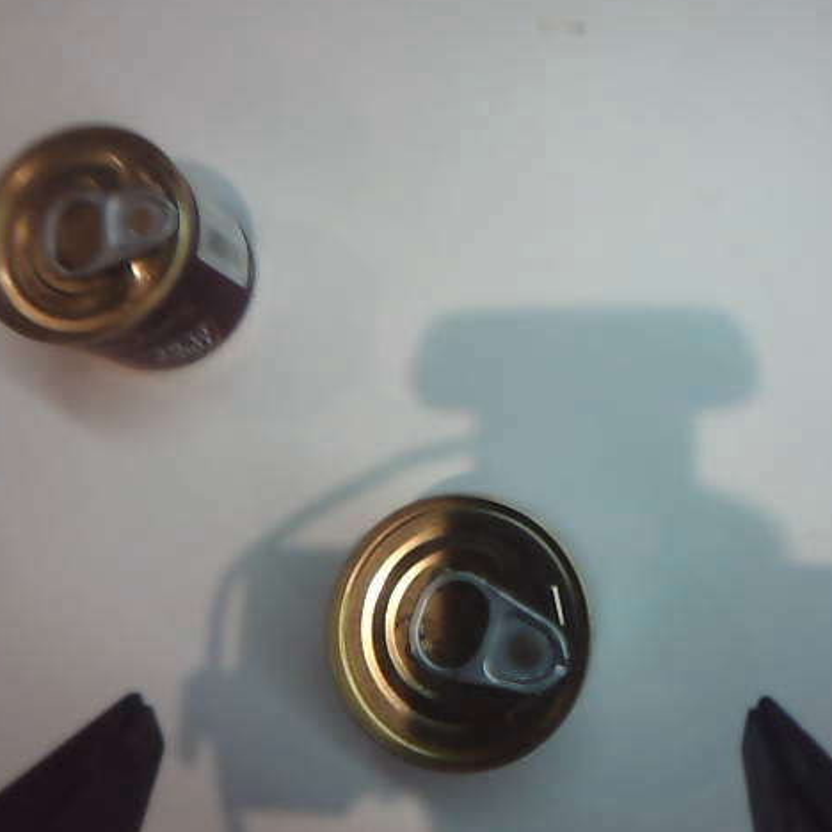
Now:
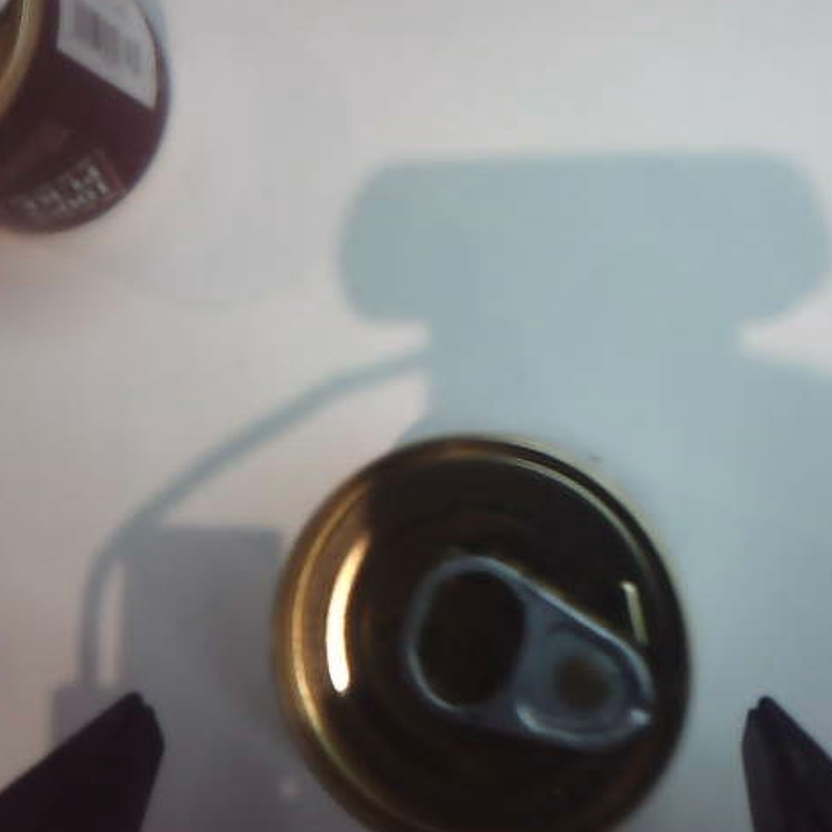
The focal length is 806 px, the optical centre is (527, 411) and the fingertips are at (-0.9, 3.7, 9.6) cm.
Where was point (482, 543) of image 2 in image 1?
[463, 563]
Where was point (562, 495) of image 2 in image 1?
[514, 532]
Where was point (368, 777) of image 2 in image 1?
[385, 716]
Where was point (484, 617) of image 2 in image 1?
[464, 611]
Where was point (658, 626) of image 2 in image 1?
[572, 612]
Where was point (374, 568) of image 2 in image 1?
[394, 580]
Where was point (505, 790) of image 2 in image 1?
[475, 722]
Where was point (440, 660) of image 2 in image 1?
[434, 639]
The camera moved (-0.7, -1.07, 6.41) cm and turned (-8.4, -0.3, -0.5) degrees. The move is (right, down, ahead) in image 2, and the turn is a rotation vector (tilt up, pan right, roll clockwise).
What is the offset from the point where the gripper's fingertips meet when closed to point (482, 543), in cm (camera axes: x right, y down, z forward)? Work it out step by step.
Match in image 1: (463, 563)
Lens distortion: small
Without the rotation = (463, 563) rotated by (8.4, 0.3, 0.5) degrees = (467, 443)
Parallax in y = 443 - 543 = -100 px
Pixels from centre = 443 - 411 = 32 px
Depth = (focal length × move down - pixels from centre × move ahead) / parallax = (806 × (-1.07) - 32 × 6.41) / (-100) = (-862.42 - 205.12) / (-100) = -1067.54 / (-100) = 10.7 cm
Right of the camera = (x - centre x) × depth / focal length = (482 - 527) × 10.7 / 806 = -0.6 cm
Down from the camera = (y - centre y) × depth / focal length = (543 - 411) × 10.7 / 806 = 1.8 cm
Offset = (right, down, depth) - fingertips = (-0.6, 1.8, 10.7) - (-0.9, 3.7, 9.6) = (0.3, -1.9, 1.1) cm
Between the fingers? no
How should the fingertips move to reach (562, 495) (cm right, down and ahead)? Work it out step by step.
Match in image 1: (514, 532)
Lens distortion: small
Without the rotation = (514, 532) rotated by (8.4, 0.3, 0.5) degrees = (518, 413)
Parallax in y = 413 - 495 = -82 px
Pixels from centre = 413 - 411 = 2 px
Depth = (focal length × move down - pixels from centre × move ahead) / parallax = (806 × (-1.07) - 2 × 6.41) / (-82) = (-862.42 - 12.82) / (-82) = -875.24 / (-82) = 10.7 cm
Right of the camera = (x - centre x) × depth / focal length = (562 - 527) × 10.7 / 806 = 0.5 cm
Down from the camera = (y - centre y) × depth / focal length = (495 - 411) × 10.7 / 806 = 1.1 cm
Offset = (right, down, depth) - fingertips = (0.5, 1.1, 10.7) - (-0.9, 3.7, 9.6) = (1.4, -2.6, 1.1) cm
Between the fingers? no
